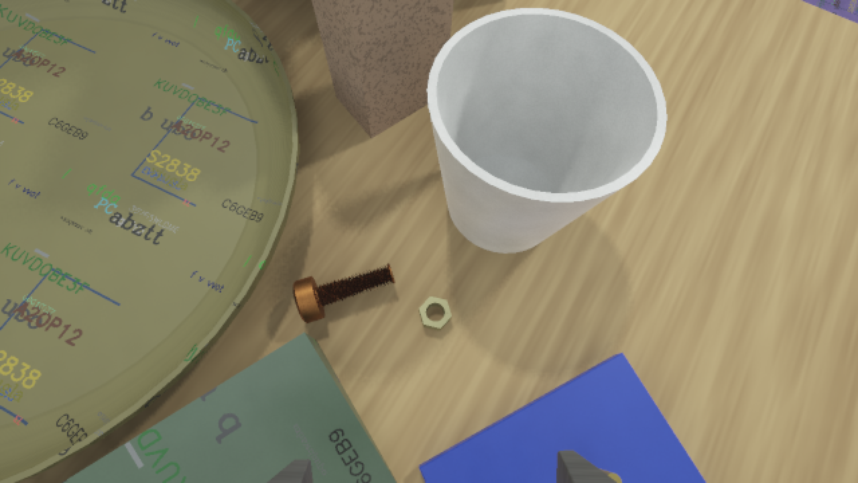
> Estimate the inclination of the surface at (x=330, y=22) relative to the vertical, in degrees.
0°.
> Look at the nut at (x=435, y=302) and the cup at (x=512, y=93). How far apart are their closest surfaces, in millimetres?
31 mm.
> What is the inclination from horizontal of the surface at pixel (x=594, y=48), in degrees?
81°.
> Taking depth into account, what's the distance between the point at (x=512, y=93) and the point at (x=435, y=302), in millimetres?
98 mm.
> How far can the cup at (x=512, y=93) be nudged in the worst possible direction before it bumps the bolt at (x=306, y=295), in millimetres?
37 mm.
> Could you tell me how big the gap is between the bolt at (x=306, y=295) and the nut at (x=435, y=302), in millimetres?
15 mm.
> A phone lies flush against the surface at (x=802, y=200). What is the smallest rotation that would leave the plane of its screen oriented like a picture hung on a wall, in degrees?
90°.
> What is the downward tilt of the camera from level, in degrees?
68°.
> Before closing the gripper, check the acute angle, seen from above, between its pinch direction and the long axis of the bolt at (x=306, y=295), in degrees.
17°.
